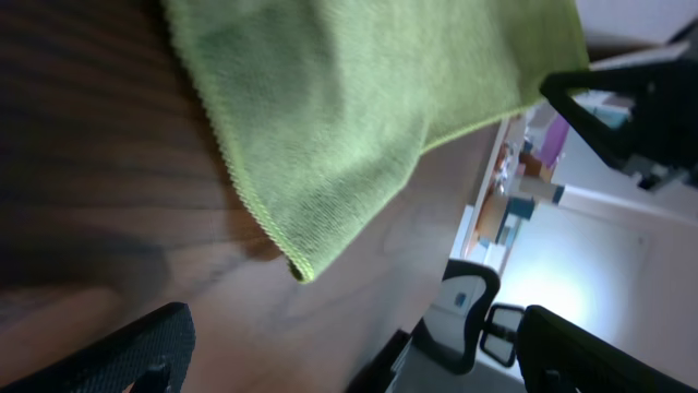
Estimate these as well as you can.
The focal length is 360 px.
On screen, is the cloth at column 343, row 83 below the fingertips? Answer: No.
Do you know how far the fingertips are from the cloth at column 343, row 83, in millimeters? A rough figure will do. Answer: Around 107 mm, I'd say.
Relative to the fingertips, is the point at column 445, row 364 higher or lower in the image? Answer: In the image, the point at column 445, row 364 appears lower than the fingertips.
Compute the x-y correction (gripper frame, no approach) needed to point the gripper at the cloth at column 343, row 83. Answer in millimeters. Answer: Go 3 mm left and 48 mm up.
